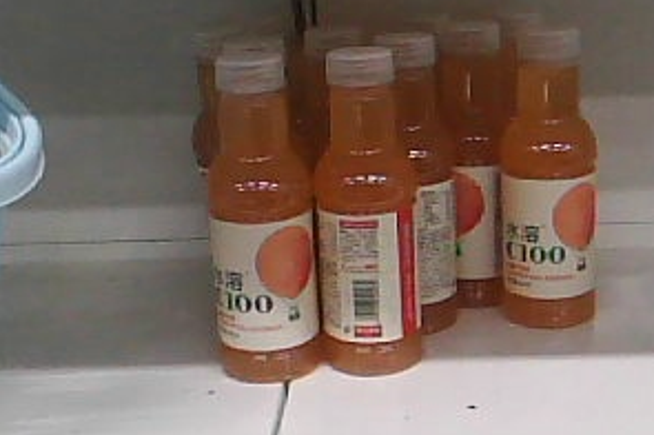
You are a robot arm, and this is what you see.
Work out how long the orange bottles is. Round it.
20 centimetres
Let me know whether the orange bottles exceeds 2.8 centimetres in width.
yes
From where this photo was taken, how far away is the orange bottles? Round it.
64 centimetres
